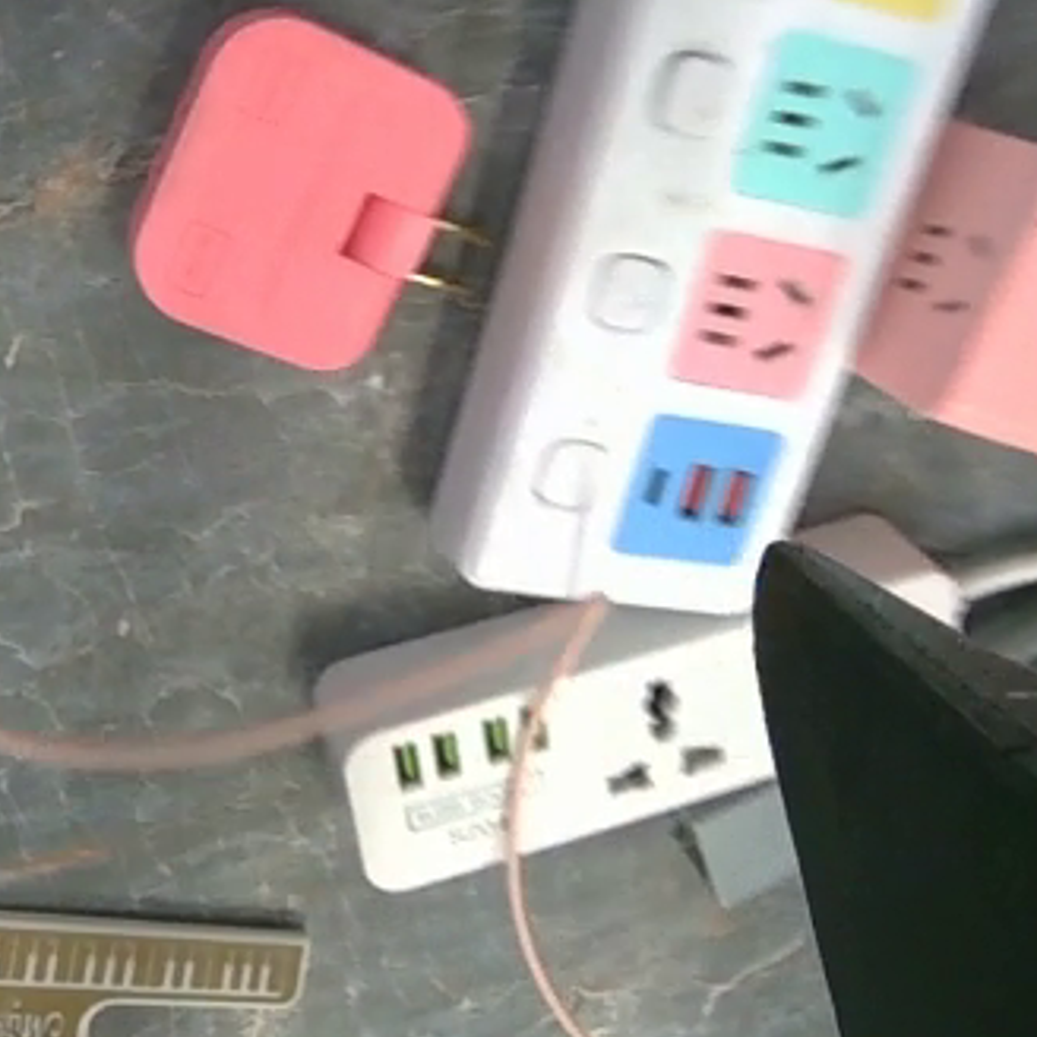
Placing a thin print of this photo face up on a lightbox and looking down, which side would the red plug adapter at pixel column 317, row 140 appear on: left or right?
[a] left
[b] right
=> a
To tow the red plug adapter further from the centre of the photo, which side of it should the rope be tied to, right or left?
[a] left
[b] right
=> a
